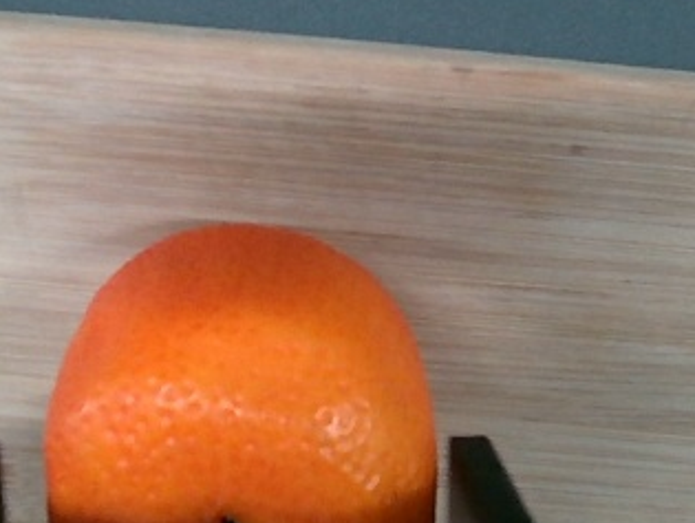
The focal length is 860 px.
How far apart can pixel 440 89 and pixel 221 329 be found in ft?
0.209

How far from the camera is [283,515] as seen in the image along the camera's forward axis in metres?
0.128

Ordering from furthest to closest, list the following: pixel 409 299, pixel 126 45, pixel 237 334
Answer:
1. pixel 409 299
2. pixel 126 45
3. pixel 237 334

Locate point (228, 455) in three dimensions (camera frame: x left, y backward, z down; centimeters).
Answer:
(1.7, -12.4, 2.8)

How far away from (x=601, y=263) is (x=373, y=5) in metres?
0.068

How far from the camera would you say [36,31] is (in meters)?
0.153

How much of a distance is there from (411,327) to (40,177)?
8.0 cm

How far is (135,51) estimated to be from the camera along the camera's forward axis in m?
0.155

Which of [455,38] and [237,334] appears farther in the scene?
[455,38]

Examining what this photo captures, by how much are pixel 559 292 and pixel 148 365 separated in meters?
0.087

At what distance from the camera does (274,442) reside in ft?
0.407

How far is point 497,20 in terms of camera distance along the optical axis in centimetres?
16.8

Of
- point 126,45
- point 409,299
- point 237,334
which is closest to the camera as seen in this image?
point 237,334

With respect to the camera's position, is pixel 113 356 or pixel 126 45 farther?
pixel 126 45

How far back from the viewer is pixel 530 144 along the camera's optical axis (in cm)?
16.4

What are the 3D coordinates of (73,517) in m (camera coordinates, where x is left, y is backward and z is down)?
(0.042, -0.132, 0.039)

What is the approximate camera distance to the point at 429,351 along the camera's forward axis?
18.0 centimetres

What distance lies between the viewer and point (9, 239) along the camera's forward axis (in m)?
0.167

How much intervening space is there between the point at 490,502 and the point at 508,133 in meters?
0.068

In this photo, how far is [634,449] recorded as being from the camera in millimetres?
190

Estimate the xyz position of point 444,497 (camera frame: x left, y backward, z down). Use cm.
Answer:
(-2.0, -18.9, 5.0)

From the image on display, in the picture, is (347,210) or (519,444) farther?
(519,444)
